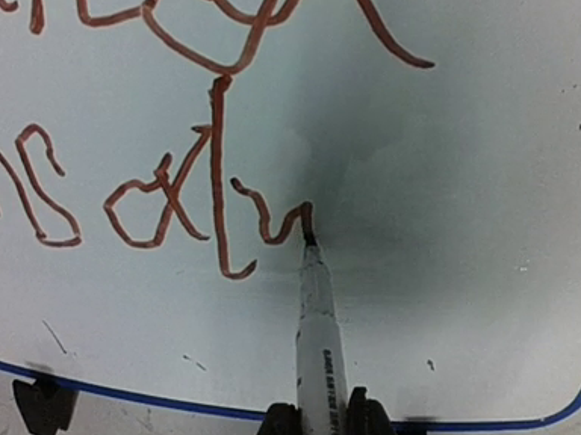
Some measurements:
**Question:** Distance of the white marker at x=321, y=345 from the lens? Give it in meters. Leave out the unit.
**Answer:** 0.112

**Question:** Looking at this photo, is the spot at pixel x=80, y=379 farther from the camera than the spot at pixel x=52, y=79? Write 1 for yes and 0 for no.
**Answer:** 1

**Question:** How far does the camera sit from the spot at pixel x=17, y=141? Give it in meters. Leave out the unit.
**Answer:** 0.141

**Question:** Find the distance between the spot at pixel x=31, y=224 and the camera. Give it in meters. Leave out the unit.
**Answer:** 0.159

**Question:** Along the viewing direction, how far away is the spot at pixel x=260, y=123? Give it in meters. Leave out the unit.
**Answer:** 0.130

